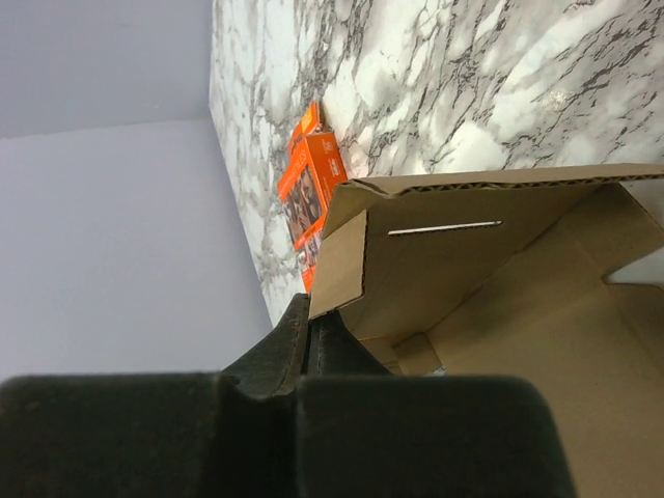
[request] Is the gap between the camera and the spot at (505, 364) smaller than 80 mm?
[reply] no
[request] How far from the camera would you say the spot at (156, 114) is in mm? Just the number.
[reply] 752
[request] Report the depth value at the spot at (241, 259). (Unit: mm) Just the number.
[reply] 729
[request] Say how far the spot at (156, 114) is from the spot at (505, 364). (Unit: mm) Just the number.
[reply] 766
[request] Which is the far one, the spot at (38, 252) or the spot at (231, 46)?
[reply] spot at (38, 252)
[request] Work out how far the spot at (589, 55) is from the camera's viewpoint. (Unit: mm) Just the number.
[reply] 125
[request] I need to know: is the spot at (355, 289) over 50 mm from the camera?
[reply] yes
